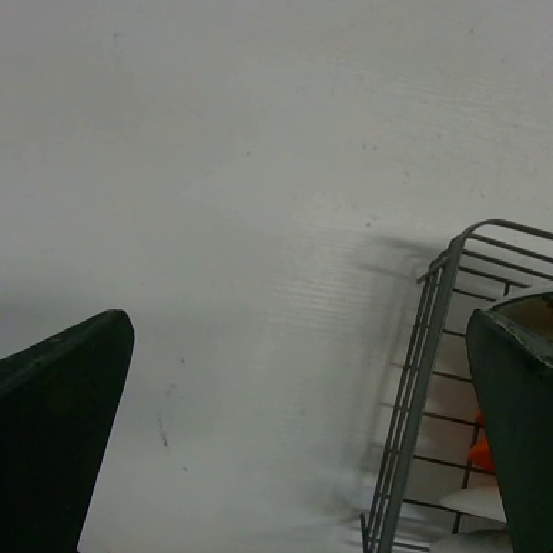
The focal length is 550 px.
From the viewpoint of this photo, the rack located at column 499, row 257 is 17 inches away.
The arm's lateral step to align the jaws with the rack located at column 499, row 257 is 6 inches right.
